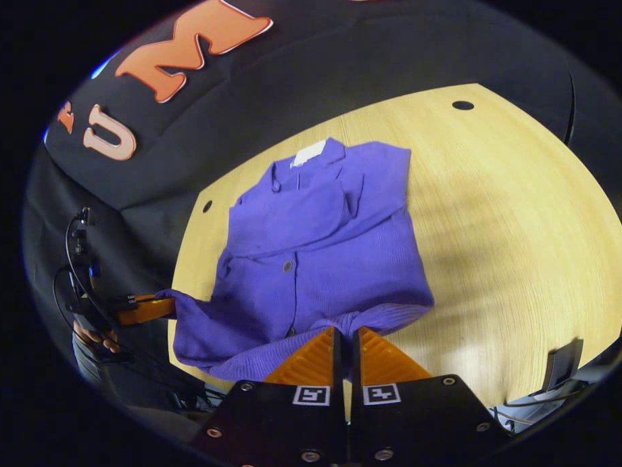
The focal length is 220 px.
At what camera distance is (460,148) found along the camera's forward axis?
11.27 inches

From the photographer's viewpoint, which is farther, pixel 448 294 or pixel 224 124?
pixel 224 124

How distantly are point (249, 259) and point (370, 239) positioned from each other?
0.227m

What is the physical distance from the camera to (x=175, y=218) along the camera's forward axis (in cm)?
89.5

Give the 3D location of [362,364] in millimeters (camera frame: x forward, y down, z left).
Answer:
(89, 75, -24)

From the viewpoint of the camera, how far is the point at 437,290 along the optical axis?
0.213 metres

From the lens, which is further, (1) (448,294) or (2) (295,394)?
(1) (448,294)

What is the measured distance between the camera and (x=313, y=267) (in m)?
0.315

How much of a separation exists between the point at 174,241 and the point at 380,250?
1.026 metres

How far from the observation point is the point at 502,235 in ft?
0.631

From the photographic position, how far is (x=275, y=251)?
358 millimetres

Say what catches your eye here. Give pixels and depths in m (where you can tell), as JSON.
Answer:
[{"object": "garment", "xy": [324, 258], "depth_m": 0.315}, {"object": "dark fitting", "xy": [557, 366]}]

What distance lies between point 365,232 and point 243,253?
0.763 feet

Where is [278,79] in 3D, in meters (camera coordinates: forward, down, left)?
(0.391, -0.415, 0.094)

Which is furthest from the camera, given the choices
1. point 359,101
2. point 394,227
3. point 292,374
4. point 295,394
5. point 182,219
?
point 182,219

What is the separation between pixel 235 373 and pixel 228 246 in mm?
320

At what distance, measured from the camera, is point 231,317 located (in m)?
0.314

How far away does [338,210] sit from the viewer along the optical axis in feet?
0.999
